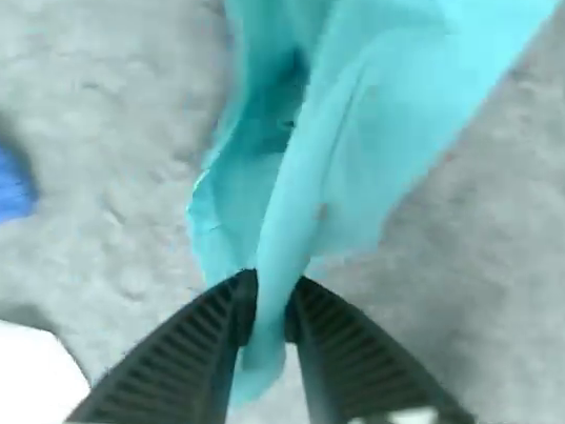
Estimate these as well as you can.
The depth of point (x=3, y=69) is 247 millimeters.
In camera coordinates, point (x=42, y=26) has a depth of 239 millimeters.
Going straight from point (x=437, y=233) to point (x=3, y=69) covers 235 millimeters.
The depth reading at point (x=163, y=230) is 253 millimeters.
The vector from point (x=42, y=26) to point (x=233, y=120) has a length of 107 millimeters.
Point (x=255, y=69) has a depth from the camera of 226 millimeters.
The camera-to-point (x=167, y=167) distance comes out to 246 millimeters.
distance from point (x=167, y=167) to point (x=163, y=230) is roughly 34 millimeters
